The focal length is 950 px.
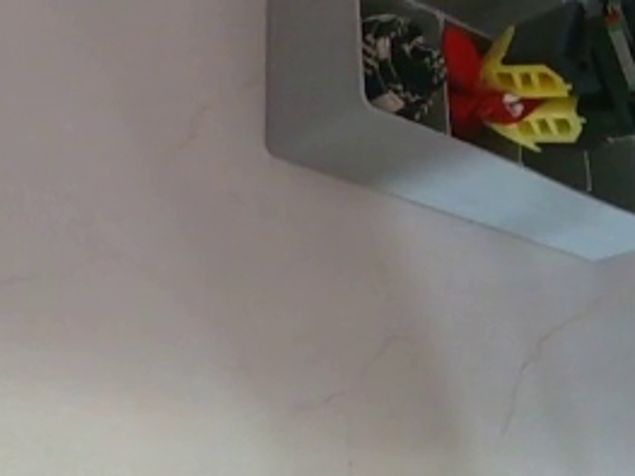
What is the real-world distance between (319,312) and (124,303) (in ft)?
0.401

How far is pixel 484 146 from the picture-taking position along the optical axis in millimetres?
562

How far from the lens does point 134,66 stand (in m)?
0.477

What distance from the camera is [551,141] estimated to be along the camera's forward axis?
52.2 cm

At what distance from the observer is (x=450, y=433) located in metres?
0.568

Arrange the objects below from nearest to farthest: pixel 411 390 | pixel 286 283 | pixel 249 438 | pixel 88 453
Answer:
pixel 88 453 < pixel 249 438 < pixel 286 283 < pixel 411 390

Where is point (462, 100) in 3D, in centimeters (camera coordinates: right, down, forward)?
(8.0, -7.7, 53.5)

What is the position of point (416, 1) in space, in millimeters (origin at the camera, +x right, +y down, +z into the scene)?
(67, -161, 645)

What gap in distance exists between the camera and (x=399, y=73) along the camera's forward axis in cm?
48.8

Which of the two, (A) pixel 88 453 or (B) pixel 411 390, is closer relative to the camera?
(A) pixel 88 453

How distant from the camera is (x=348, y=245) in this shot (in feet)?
1.805

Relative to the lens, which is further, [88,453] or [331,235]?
[331,235]

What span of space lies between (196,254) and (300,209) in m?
0.080

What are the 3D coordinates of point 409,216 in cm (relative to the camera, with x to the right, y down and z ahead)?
(5.5, -1.4, 59.0)

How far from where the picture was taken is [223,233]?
491 millimetres

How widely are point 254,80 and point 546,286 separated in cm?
26.3

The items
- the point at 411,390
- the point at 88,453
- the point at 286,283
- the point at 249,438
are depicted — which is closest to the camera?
the point at 88,453

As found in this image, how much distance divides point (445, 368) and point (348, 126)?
0.170 meters

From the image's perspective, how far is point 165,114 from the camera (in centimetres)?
48.3

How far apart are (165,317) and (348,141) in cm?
13.6

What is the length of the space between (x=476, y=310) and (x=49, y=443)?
0.989 ft

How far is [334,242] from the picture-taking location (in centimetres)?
54.3
